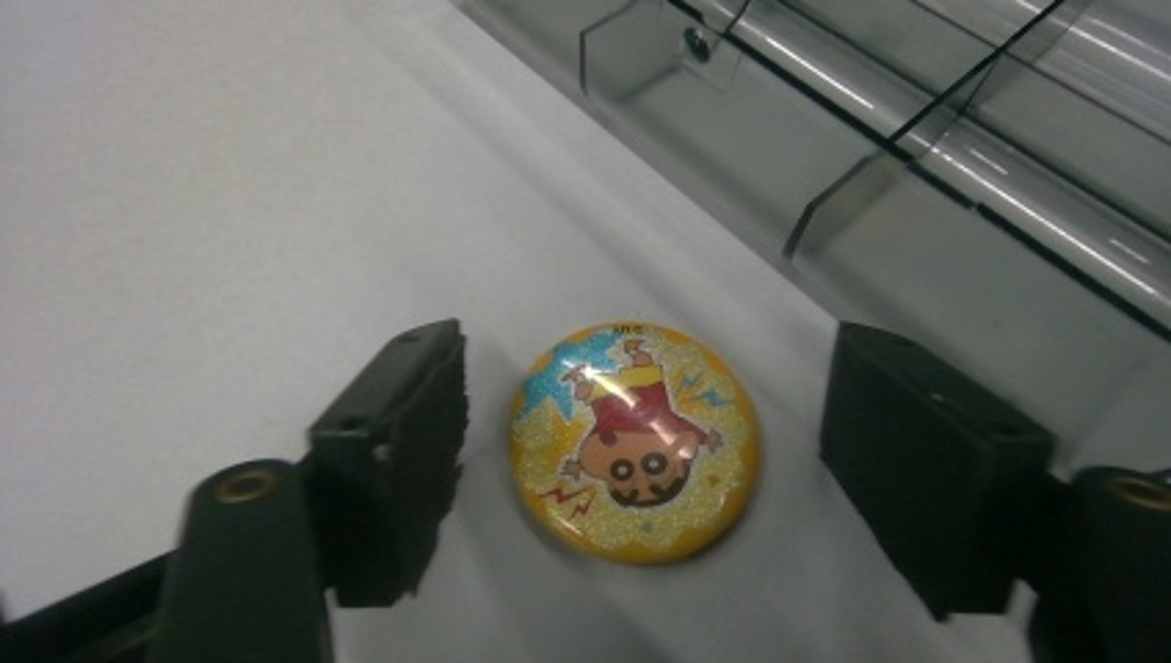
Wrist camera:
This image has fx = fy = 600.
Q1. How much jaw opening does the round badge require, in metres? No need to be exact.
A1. About 0.04 m.

